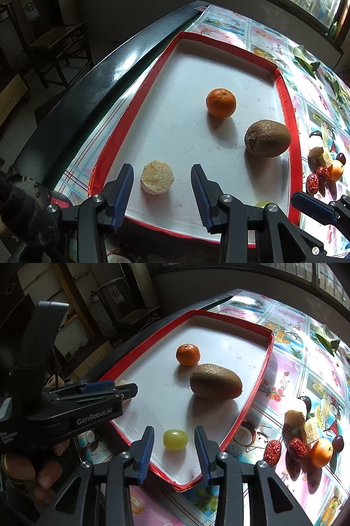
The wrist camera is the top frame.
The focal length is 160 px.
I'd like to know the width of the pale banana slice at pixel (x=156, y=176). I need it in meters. 0.026
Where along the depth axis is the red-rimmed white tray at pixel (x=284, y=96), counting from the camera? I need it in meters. 0.196
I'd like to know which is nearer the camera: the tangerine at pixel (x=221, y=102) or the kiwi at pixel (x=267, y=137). kiwi
